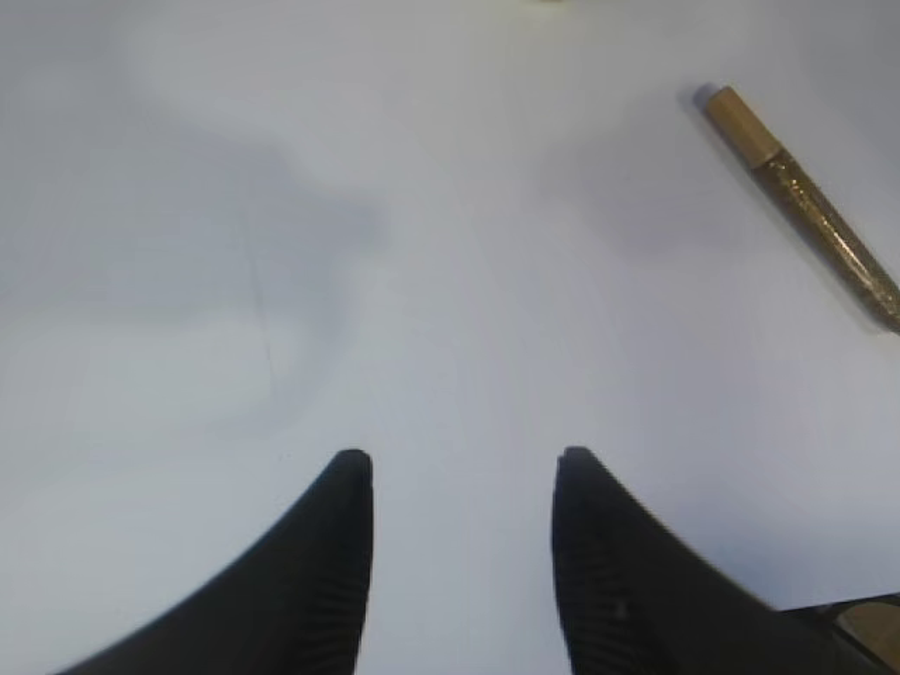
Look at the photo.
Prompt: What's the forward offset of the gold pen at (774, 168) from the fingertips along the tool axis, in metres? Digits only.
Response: 0.160

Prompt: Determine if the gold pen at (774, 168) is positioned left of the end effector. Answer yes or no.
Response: No.

